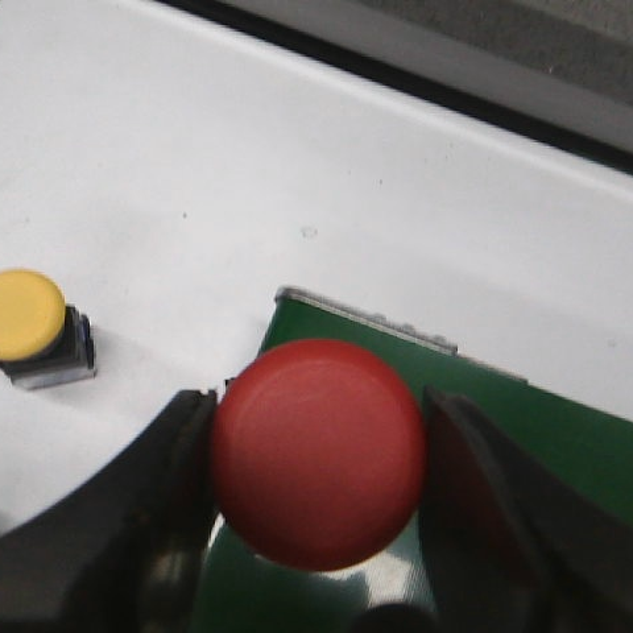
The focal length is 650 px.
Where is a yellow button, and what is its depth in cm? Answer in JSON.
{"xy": [12, 313], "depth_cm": 25.6}
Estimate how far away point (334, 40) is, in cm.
40.2
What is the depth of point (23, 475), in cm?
30.4
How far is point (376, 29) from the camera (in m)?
0.380
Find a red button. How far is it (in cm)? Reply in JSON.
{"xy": [317, 441], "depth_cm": 10.8}
